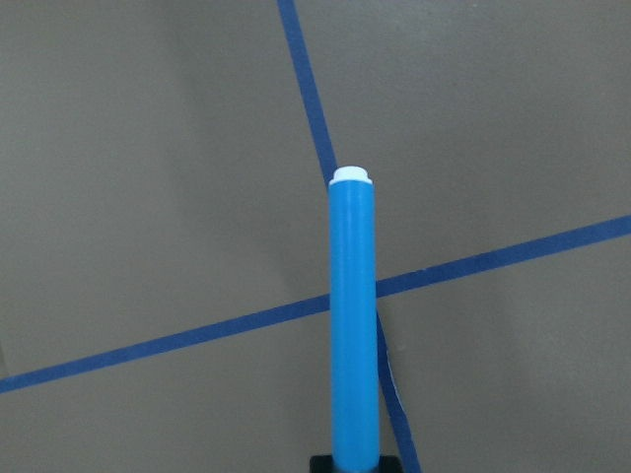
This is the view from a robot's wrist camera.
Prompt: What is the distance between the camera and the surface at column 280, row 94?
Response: About 28 cm from the camera.

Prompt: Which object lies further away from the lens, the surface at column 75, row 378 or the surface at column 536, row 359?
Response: Probably the surface at column 75, row 378.

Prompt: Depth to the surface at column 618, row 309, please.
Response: Around 24 cm.

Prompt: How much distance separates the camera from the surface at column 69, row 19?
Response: About 31 cm.

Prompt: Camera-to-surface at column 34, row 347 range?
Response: Maybe 32 cm.

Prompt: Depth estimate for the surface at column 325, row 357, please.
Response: Estimated at 28 cm.

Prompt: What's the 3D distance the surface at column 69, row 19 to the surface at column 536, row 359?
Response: ~36 cm

